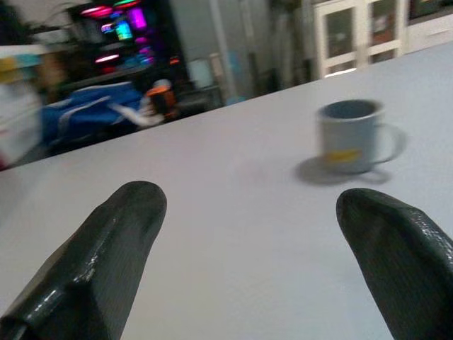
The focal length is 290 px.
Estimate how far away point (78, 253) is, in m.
0.061
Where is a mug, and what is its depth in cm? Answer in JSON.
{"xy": [351, 135], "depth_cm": 34.4}
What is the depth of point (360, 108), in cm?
37.5
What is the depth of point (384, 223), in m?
0.076
